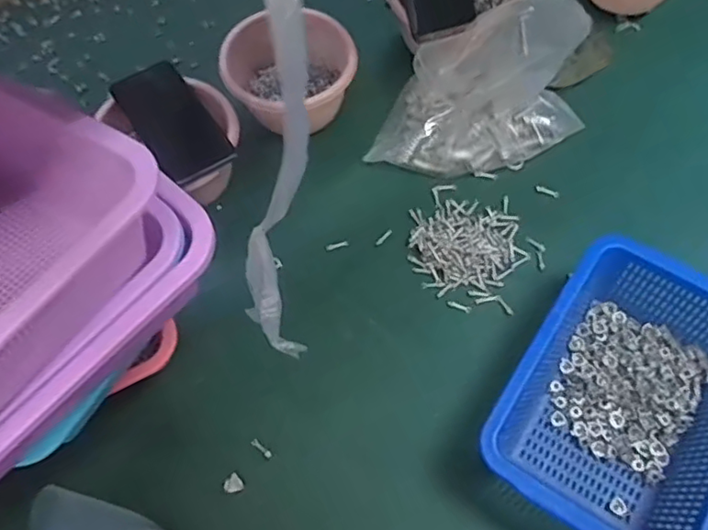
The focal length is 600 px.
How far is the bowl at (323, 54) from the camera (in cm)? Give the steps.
Edges: (218, 68), (358, 68)
Actual size: about 16.6 cm
Apparent size = 358 - 218 = 140 px
Depth = focal length * actual size / apparent size = 600 * 16.6 / 140 = 71.1 cm
